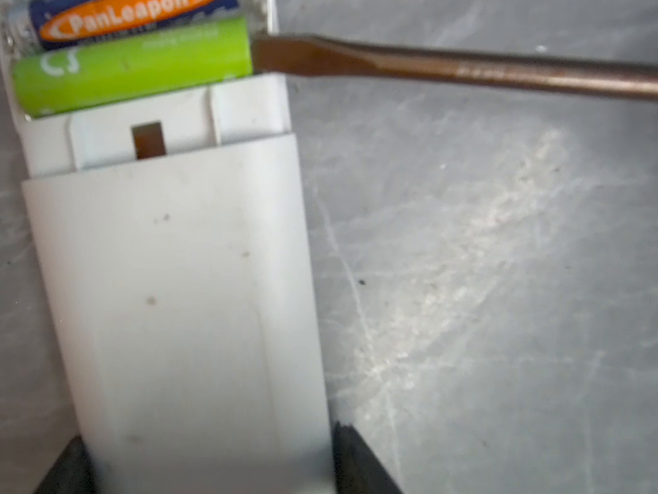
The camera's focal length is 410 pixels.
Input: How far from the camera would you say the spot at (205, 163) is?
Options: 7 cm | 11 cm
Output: 7 cm
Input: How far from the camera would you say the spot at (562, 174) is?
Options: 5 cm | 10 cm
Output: 10 cm
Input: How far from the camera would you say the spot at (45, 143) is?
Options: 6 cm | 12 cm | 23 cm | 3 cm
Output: 6 cm
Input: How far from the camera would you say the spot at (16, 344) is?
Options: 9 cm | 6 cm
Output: 9 cm
